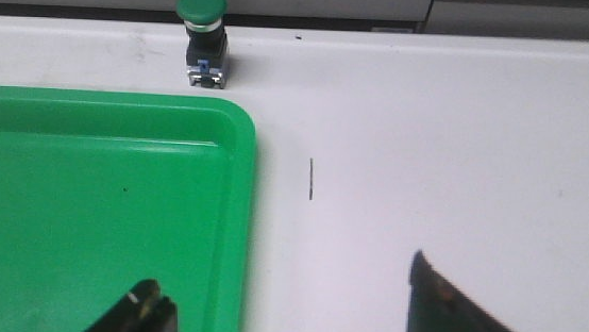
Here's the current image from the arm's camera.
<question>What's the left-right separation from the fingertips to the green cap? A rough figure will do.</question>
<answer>Around 62 mm to the left.</answer>
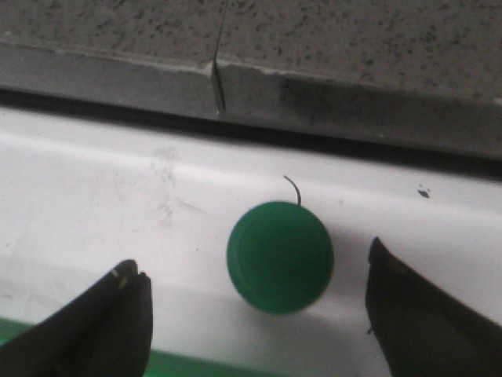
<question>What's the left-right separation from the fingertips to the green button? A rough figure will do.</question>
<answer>Around 8 mm to the right.</answer>
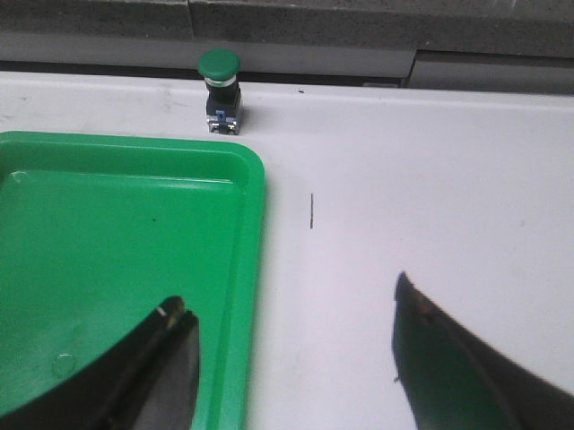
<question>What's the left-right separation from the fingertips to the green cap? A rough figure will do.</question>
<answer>Around 61 mm to the left.</answer>
